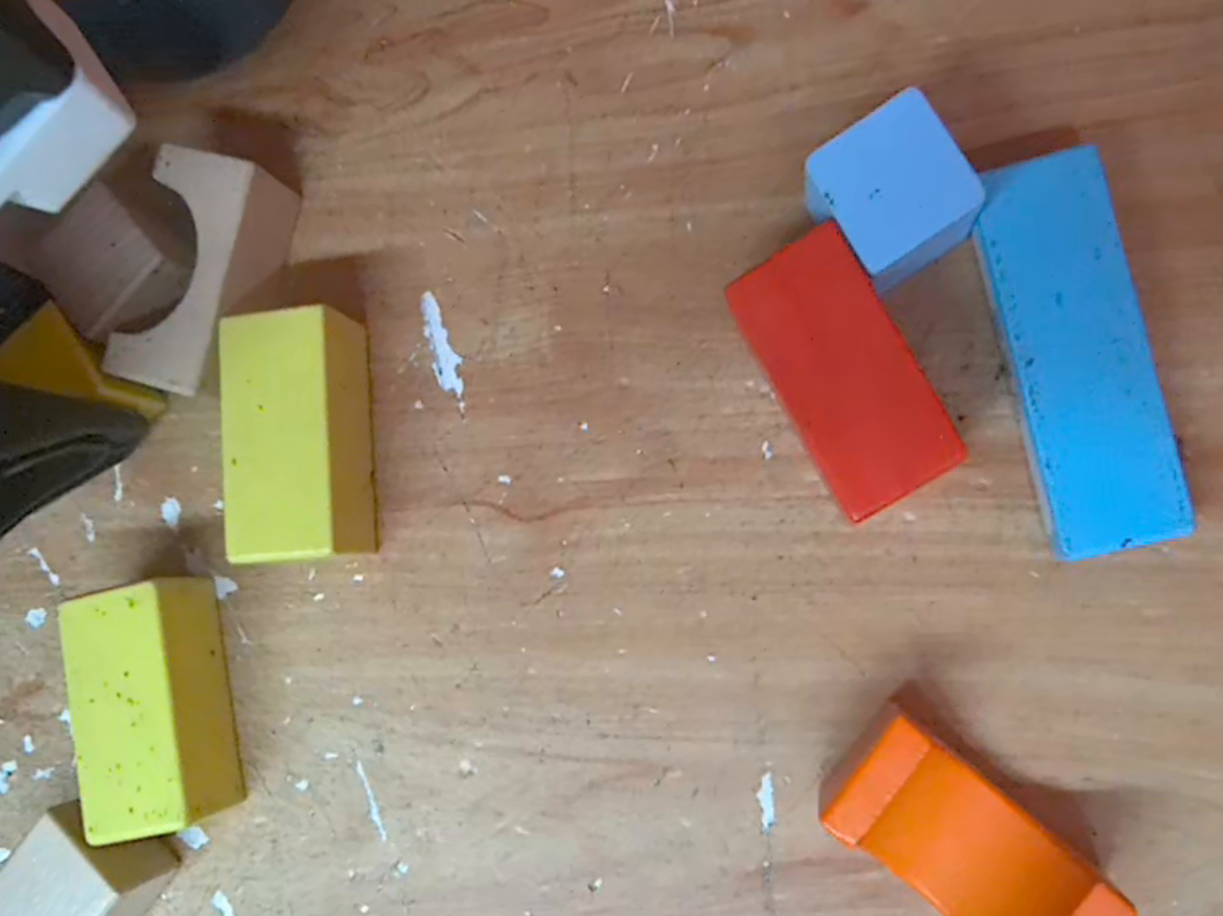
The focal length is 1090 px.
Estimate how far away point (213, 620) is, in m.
0.303
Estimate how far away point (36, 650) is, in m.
0.320
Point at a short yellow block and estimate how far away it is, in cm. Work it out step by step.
Position in the image: (286, 354)
Edges: (289, 311), (303, 560)
Size in pixels = √((303 - 289)² + (560 - 311)²) = 249 px
True size ≈ 5.9 cm
Distance from the camera = focal length × true size / size in pixels = 1090 × 5.9 / 249 = 25.8 cm
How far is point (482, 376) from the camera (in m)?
0.296
